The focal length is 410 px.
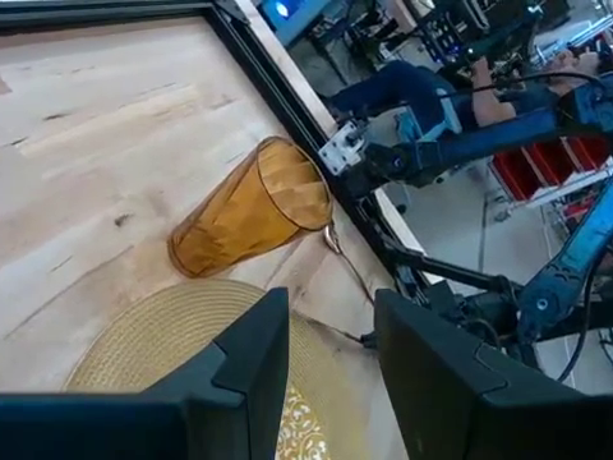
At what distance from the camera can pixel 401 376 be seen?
8.6 centimetres

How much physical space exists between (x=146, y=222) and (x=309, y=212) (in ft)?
0.566

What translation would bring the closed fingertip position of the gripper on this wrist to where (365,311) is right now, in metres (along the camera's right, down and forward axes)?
(0.085, 0.105, 0.529)

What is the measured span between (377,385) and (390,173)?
318 mm

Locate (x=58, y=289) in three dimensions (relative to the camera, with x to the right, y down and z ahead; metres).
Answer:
(-0.202, 0.048, 0.326)

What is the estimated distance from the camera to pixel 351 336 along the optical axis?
583mm

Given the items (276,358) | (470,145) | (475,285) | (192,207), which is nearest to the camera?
(276,358)

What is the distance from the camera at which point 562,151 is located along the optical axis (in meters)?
3.883

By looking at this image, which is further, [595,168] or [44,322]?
[595,168]

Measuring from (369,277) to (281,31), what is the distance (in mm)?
2005

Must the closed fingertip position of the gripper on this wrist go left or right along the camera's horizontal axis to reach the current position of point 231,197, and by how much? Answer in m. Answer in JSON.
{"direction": "left", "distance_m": 0.066}

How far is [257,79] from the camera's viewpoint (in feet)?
2.191

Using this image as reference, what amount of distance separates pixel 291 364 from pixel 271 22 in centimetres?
236.7

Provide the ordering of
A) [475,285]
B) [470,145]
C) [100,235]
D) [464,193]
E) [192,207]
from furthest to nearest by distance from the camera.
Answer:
1. [464,193]
2. [475,285]
3. [470,145]
4. [192,207]
5. [100,235]

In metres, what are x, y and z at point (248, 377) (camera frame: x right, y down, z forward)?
(-0.009, 0.022, 0.060)

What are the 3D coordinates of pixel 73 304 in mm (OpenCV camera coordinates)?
(-191, 61, 329)

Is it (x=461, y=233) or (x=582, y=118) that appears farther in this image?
(x=461, y=233)

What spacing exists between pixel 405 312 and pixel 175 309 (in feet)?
1.136

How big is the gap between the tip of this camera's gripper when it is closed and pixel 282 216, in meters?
0.213

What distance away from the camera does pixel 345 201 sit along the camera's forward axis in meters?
0.714

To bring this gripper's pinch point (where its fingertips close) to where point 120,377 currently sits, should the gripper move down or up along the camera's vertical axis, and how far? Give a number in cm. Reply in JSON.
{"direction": "down", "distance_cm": 10.1}

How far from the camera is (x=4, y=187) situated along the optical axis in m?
0.326

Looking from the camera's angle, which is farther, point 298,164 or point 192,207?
point 192,207

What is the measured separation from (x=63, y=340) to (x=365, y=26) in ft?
10.397

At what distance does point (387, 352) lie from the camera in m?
0.093

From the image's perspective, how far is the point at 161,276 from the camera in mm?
400

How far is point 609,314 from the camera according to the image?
0.628 metres
